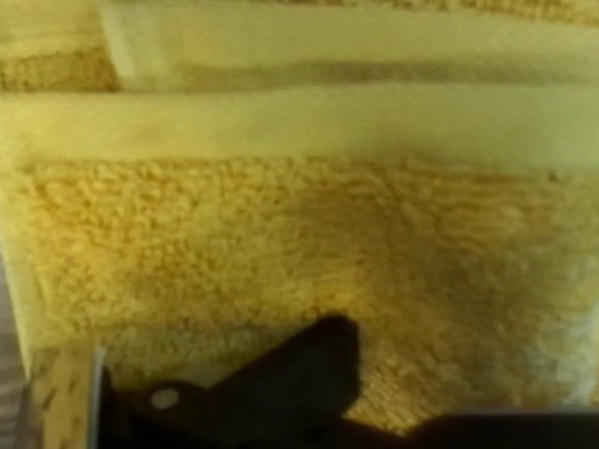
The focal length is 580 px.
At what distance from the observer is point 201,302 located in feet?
0.43

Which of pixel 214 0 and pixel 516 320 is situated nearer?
pixel 214 0

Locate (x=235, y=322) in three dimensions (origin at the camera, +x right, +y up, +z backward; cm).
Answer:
(-1.4, -2.2, -13.3)

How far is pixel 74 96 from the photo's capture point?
11.3cm

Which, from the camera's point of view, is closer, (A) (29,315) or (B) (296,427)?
(B) (296,427)

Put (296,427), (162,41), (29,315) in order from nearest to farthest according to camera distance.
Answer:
(296,427)
(162,41)
(29,315)

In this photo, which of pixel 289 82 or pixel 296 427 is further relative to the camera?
pixel 289 82

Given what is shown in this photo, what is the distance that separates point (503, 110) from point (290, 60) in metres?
0.04

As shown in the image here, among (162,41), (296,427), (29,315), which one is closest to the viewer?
(296,427)

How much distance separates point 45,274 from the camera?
4.94 inches

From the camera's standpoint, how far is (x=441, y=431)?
8.2cm

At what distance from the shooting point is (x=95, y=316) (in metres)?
0.13

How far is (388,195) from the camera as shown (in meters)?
0.12

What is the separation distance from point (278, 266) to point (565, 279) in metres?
0.06

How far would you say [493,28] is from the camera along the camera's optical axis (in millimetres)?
106

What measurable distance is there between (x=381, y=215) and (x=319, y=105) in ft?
0.09

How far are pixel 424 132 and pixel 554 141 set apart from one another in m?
0.03

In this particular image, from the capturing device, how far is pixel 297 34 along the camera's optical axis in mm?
108

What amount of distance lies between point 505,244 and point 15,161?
0.10 meters

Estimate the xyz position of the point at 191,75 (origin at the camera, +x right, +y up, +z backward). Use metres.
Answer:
(-0.020, 0.028, -0.112)

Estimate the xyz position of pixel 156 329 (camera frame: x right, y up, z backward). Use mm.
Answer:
(-31, -23, -132)

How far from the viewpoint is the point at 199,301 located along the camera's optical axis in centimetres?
13.0

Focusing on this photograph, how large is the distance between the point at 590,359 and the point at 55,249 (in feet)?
0.39
